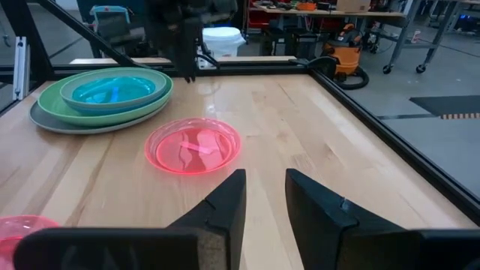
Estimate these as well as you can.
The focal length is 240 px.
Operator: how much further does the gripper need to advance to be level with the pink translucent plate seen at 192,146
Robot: 28.7 cm
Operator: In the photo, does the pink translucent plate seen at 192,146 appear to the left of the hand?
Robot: Yes
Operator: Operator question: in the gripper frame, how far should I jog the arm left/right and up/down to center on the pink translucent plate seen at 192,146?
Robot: Left: 9.3 cm, then down: 10.5 cm
